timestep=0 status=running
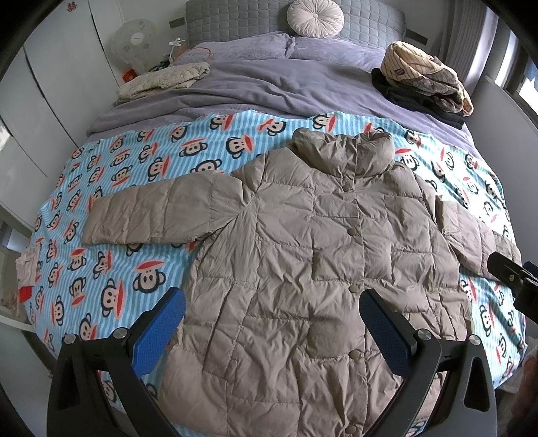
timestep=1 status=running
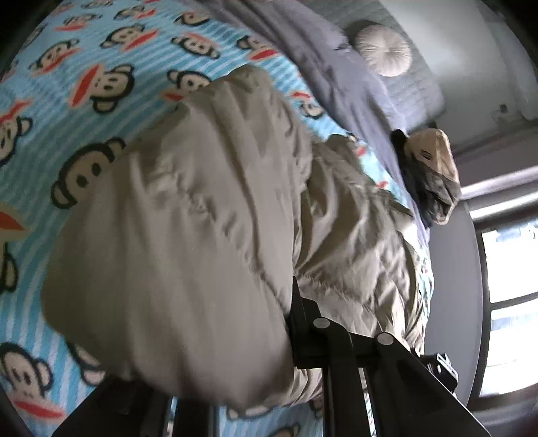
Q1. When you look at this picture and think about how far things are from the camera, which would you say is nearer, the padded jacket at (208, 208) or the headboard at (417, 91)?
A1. The padded jacket

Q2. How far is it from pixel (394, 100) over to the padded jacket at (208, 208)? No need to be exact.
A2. Roughly 167 cm

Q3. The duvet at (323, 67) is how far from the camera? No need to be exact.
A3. Roughly 46 cm

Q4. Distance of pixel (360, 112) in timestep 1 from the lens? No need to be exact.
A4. Roughly 52 cm

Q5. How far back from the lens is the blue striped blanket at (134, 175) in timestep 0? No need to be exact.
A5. Roughly 48 cm

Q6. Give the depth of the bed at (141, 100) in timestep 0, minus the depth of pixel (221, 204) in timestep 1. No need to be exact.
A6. 55 cm

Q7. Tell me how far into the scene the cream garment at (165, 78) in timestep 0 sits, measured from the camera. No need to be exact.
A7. Roughly 65 cm

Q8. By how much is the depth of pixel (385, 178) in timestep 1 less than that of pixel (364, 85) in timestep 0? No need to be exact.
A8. 18 cm

